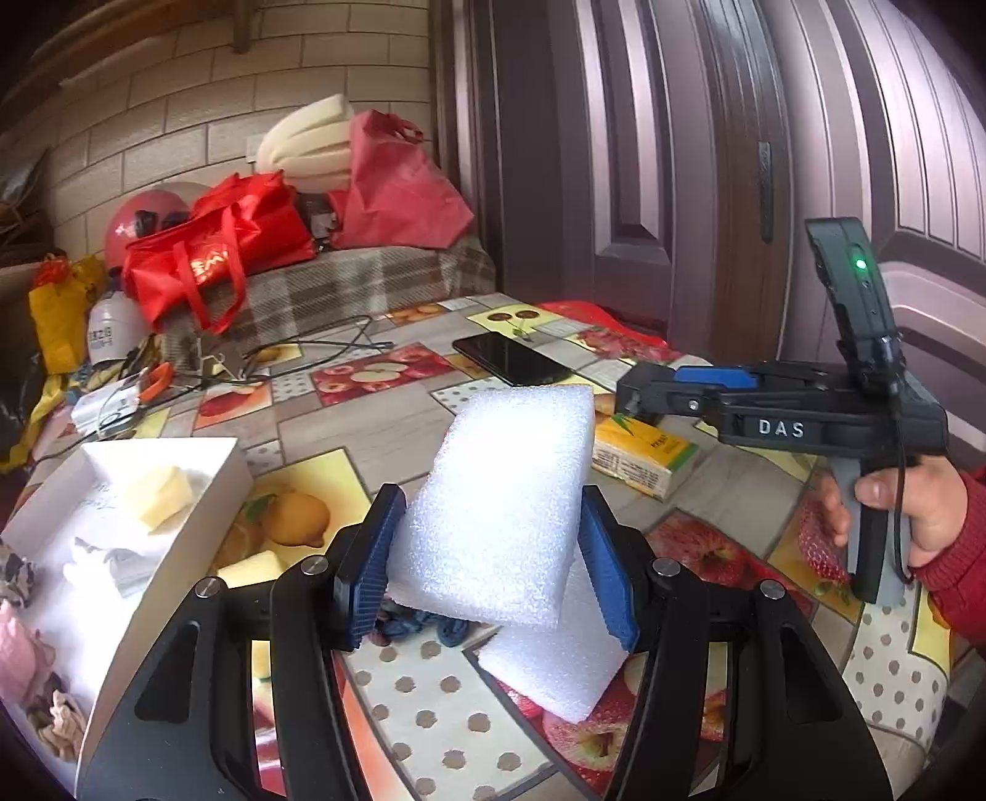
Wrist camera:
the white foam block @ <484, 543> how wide about 0.046 m
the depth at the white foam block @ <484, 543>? about 0.093 m
